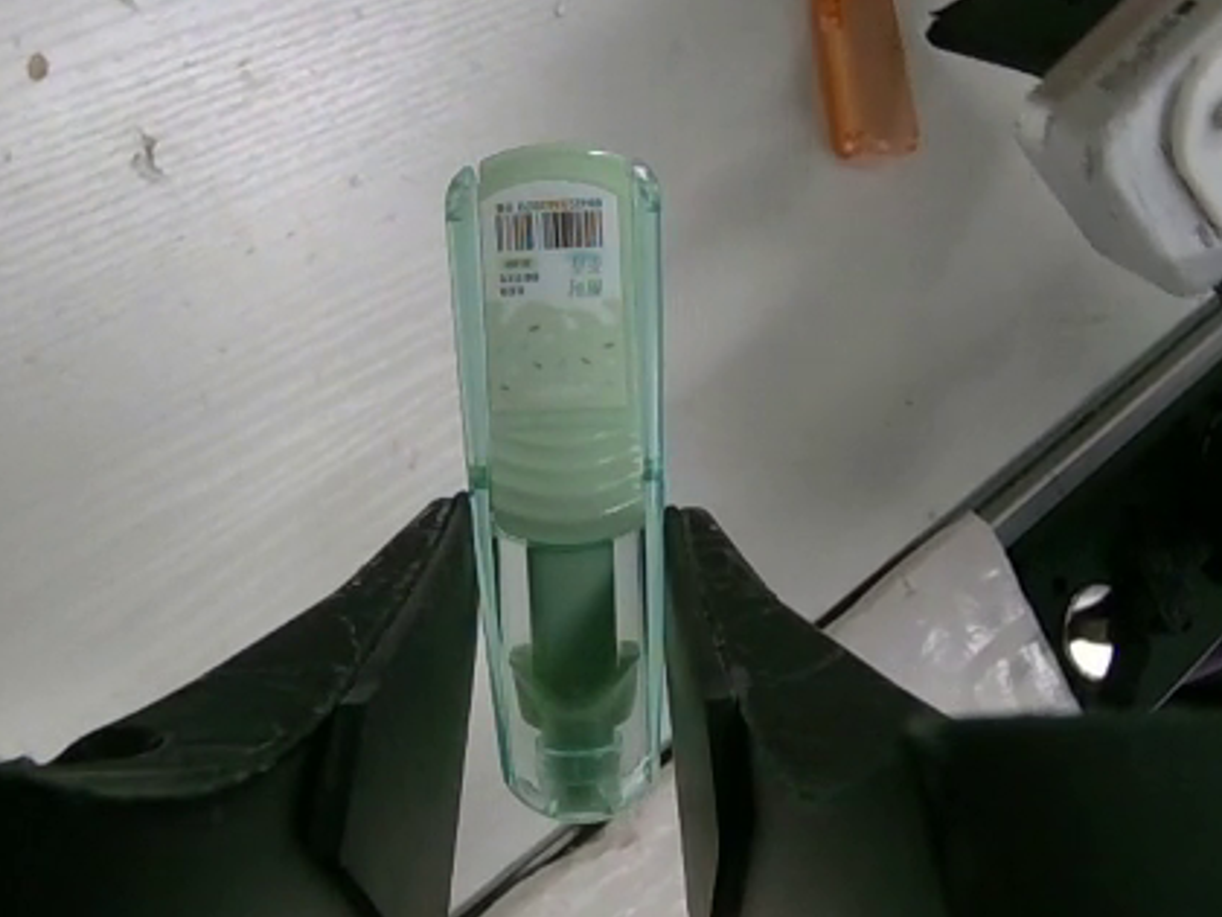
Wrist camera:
Operator: Estimate the barcode label seen at x=551, y=243's real width, not how big it looks in the image. Answer in a sentence.
Robot: My estimate is 0.016 meters.
Operator: Any idea how far the barcode label seen at x=551, y=243 is from the cap seen at x=856, y=16? Tell me briefly.
Robot: Estimated: 0.220 meters.
Operator: Need the closer of the barcode label seen at x=551, y=243 and the cap seen at x=856, y=16 to the camera. Answer in a sentence.
Robot: The barcode label is the nearer one.
Operator: What's the distance to the desk seen at x=112, y=272 from the camera position? Answer in a sentence.
Robot: The desk seen at x=112, y=272 sits about 0.241 meters away.
